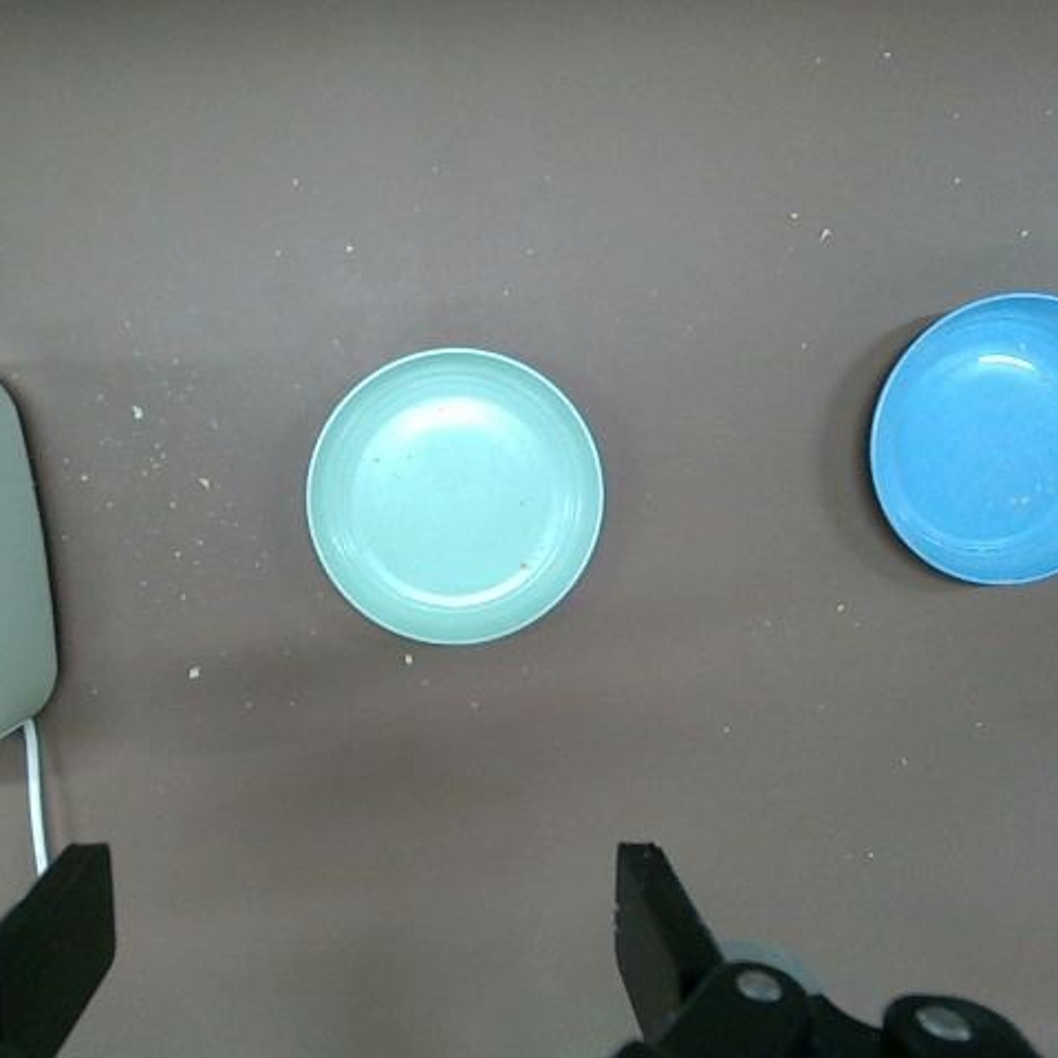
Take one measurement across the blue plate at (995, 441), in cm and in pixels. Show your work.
Real span ≈ 19.4 cm
Opposite edges: (995, 298), (995, 583)
Apparent span = 583 - 298 = 285 px
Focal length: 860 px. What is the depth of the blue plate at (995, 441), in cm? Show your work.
Distance from the camera = focal length × real span / apparent span = 860 × 19.4 / 285 = 58.5 cm
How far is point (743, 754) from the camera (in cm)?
62.2
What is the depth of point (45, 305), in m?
0.57
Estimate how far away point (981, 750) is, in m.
0.63
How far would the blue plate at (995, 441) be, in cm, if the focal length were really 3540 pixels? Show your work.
Distance from the camera = focal length × real span / apparent span = 3540 × 19.4 / 285 = 241.0 cm
